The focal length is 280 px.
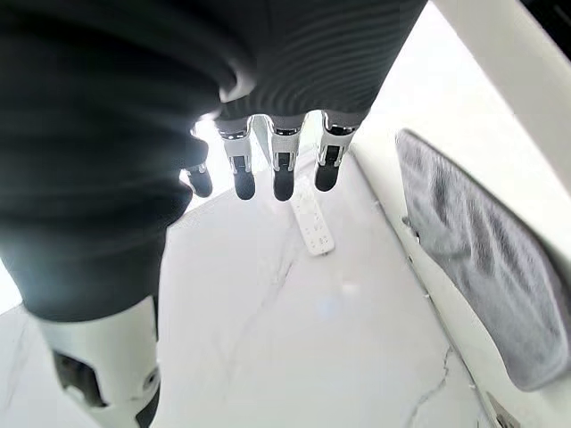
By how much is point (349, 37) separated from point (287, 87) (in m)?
0.02

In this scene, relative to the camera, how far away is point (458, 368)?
0.66 m

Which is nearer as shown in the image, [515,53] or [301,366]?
[515,53]

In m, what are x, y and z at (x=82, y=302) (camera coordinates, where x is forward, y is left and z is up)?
(0.064, 0.042, -0.017)

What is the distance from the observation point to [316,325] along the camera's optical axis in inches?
29.29

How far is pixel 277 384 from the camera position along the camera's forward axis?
0.74 m

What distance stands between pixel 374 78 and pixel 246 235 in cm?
73.6

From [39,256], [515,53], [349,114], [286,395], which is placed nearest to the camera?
[39,256]

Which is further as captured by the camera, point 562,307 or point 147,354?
point 562,307

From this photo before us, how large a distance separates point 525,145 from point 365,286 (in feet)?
1.86

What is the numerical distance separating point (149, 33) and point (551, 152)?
0.831ft

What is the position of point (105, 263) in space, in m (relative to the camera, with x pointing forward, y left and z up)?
(0.063, 0.037, -0.008)

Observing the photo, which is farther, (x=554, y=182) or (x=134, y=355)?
(x=554, y=182)

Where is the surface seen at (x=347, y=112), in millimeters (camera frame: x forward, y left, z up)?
(105, -28, 43)

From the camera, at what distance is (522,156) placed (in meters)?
0.21

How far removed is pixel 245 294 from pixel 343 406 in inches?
14.55

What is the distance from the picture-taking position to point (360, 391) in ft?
2.30

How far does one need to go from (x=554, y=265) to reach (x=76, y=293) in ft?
1.02

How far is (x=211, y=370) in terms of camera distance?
2.555ft

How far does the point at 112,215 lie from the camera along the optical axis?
0.06 m

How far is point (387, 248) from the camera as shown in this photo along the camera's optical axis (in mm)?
724

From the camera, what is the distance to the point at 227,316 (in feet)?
2.60

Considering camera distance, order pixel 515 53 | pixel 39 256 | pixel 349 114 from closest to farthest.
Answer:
pixel 39 256 → pixel 349 114 → pixel 515 53
